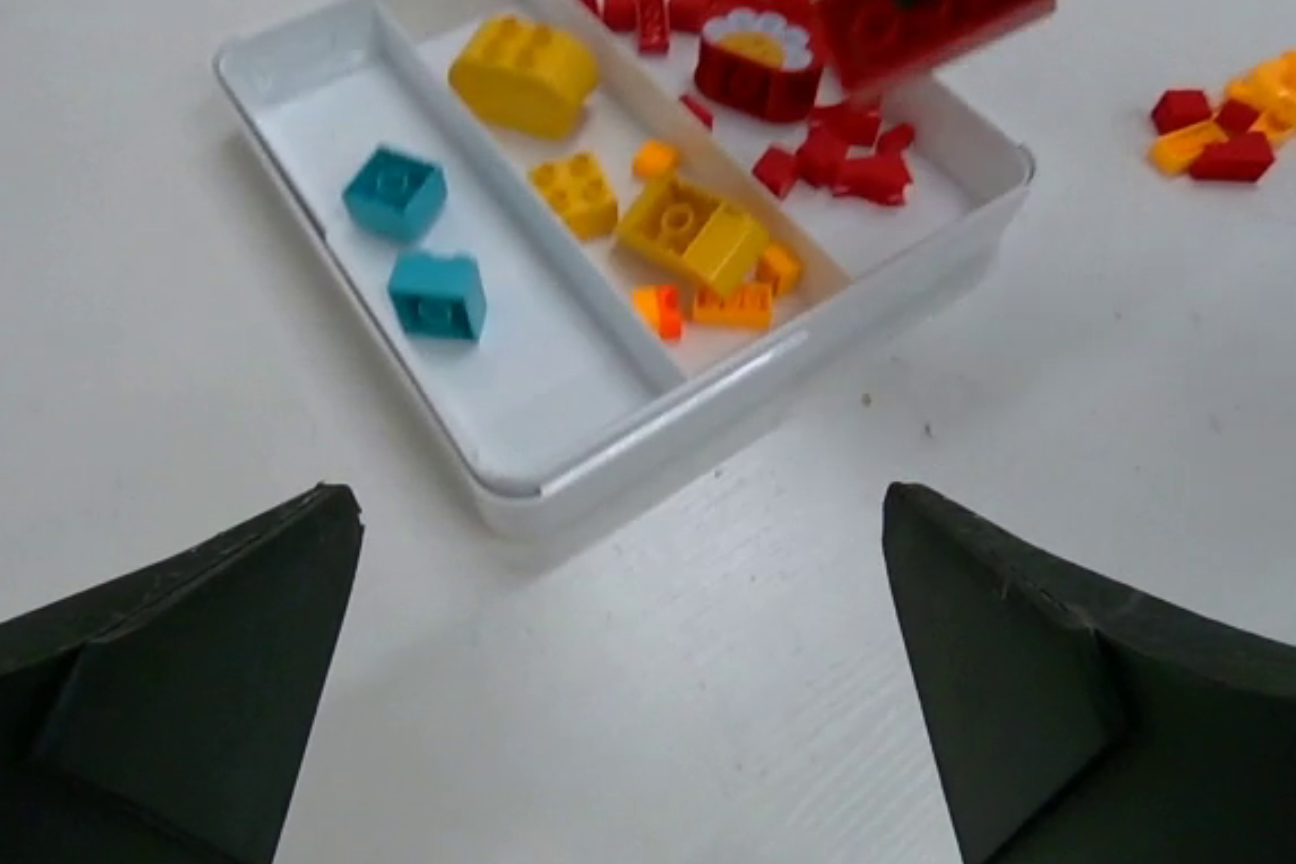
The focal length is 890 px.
If this photo were flipped top-to-bottom, which side of the teal lego at [394, 195] would the red lego at [880, 41] be on: right or left?
right

Between the red lego at [880, 41] and the teal lego at [394, 195], which would max() with key set to pixel x return, the red lego at [880, 41] or the teal lego at [394, 195]?
the red lego

